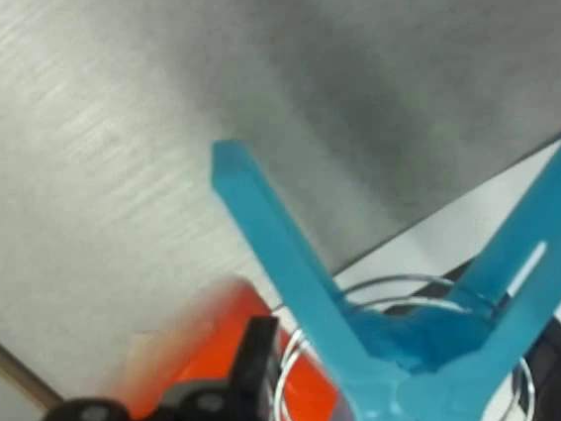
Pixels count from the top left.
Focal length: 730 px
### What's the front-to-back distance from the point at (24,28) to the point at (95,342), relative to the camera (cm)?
It's 4.2 centimeters deeper.

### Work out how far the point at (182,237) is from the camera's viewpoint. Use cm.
Roughly 19.9 centimeters.

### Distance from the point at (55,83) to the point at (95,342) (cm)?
Straight line: 7.9 centimeters.

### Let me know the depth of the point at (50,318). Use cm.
It's roughly 20.9 centimeters from the lens.

